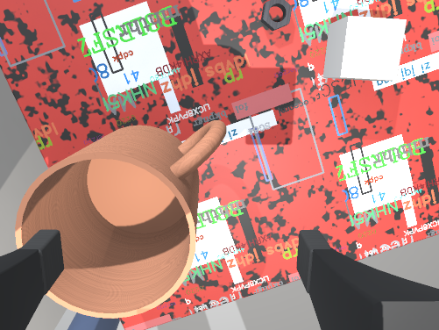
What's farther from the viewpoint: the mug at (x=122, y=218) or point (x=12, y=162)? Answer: point (x=12, y=162)
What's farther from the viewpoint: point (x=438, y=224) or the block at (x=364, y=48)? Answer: point (x=438, y=224)
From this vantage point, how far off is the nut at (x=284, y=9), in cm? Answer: 26
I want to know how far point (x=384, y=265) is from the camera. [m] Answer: 1.36
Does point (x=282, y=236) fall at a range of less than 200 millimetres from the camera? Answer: no
